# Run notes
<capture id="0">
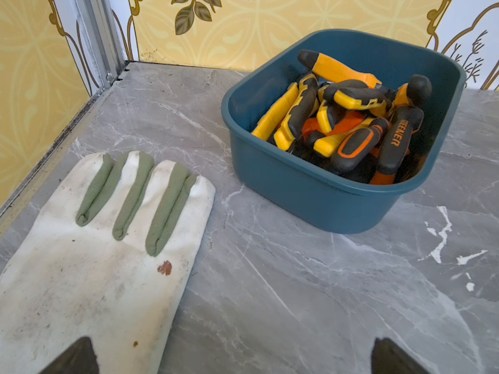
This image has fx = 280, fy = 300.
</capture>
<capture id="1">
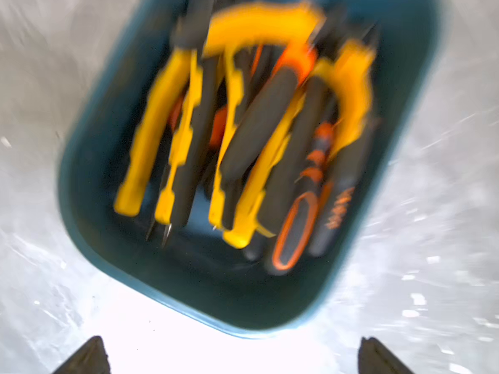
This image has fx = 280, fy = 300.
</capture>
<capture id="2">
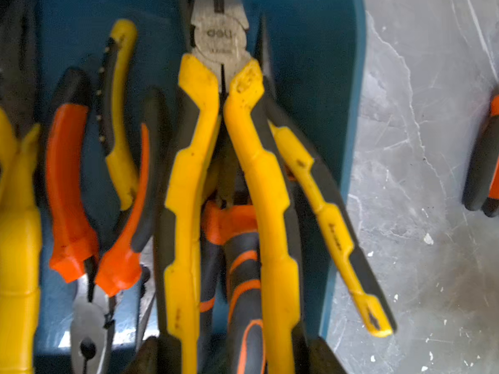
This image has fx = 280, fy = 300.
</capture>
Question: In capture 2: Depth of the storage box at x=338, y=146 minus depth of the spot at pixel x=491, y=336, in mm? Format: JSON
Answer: {"result_mm": -221}

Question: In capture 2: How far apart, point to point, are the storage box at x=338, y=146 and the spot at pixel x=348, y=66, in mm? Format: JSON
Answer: {"result_mm": 30}

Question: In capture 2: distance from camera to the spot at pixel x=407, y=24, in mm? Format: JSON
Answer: {"result_mm": 224}

